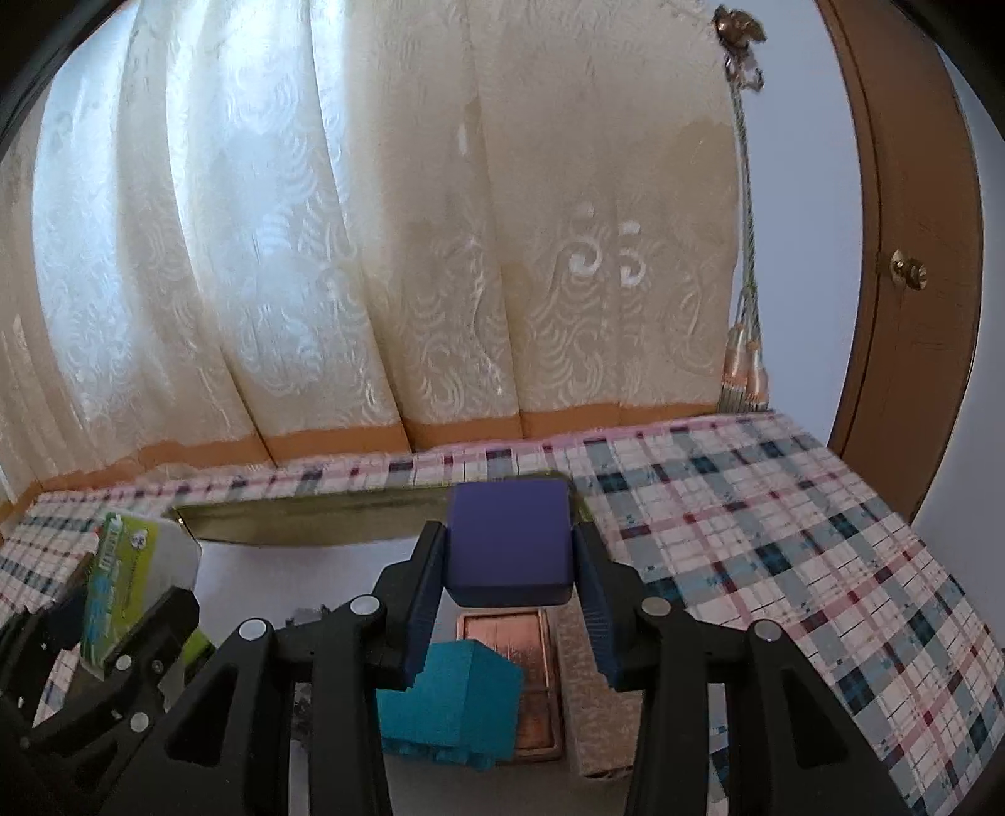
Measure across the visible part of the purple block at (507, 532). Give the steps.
Real span: about 4.1 cm
Endpoints: (506, 479), (509, 606)
Apparent span = sqrt((509 - 506)^2 + (606 - 479)^2) = 127 px
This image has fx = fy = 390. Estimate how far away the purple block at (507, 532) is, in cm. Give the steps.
Distance from the camera = focal length * real span / apparent span = 390 * 4.1 / 127 = 12.6 cm
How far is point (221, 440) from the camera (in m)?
0.309
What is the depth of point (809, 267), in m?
0.338
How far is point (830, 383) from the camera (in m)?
0.431
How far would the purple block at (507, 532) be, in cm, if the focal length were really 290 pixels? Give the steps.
Distance from the camera = focal length * real span / apparent span = 290 * 4.1 / 127 = 9.4 cm
